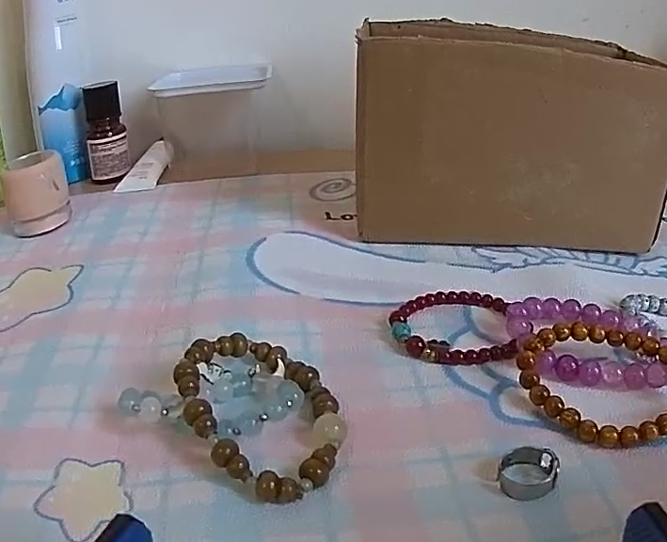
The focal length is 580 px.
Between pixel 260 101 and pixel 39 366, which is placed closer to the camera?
pixel 39 366

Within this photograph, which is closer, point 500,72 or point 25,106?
point 500,72

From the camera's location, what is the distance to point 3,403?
0.679 feet

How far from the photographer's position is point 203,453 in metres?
0.184

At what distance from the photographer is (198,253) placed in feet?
1.041

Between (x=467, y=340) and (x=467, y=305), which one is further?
(x=467, y=305)

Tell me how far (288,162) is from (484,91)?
8.94 inches

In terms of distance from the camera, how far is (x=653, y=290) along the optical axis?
0.927 ft

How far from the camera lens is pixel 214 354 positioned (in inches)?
8.72

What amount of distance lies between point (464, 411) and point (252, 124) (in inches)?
14.70

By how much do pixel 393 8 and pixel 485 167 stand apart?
255mm

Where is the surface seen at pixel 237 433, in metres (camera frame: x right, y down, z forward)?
(-0.034, 0.055, 0.192)

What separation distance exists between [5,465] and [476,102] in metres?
0.264

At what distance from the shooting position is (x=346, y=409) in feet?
0.666

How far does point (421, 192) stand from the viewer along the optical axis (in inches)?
12.08

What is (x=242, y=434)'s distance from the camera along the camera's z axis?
0.631 feet

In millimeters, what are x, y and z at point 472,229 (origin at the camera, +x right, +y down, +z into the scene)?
(77, -24, 316)

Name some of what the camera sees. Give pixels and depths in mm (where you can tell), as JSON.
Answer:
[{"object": "overlapping bracelets", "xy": [589, 359]}, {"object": "silver ring", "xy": [530, 472]}, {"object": "wooden bracelet", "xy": [260, 416]}, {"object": "cardboard box", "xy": [518, 148], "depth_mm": 290}]
